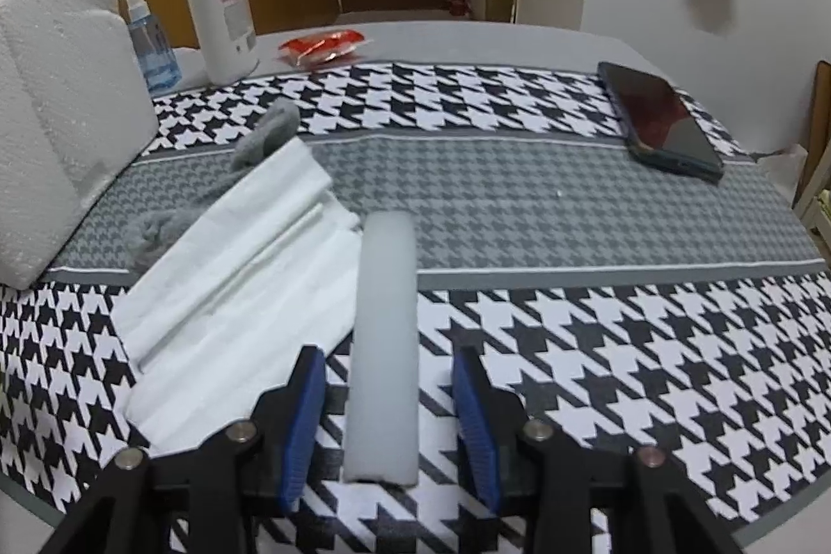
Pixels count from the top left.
is the white foam tube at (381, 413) less than 50 millimetres across

yes

If the robot picked up the white foam tube, which way would it have to carry it in the image to reach the white tissue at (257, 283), down or up?

up

